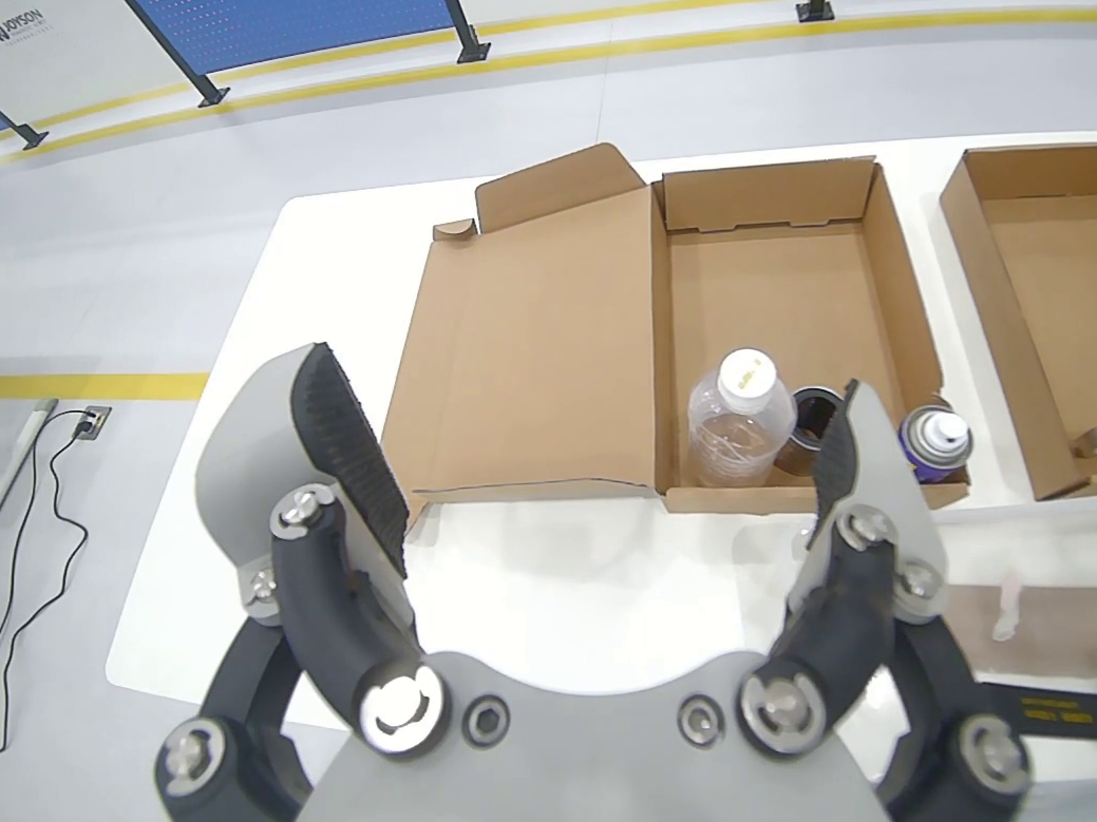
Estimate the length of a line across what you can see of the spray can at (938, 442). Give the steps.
Actual span ≈ 4.7 cm
Edges: (921, 406), (953, 474)
Span in the image = √((953 − 921)² + (474 − 406)²) = 75 px
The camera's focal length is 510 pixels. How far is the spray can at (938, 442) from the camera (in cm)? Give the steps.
Distance = focal length × actual span / span in the image = 510 × 4.7 / 75 = 32.0 cm
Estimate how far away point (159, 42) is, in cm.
226.0
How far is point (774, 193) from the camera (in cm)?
50.4
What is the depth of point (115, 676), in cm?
43.1
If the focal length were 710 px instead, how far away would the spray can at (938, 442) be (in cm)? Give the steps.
Distance = focal length × actual span / span in the image = 710 × 4.7 / 75 = 44.5 cm
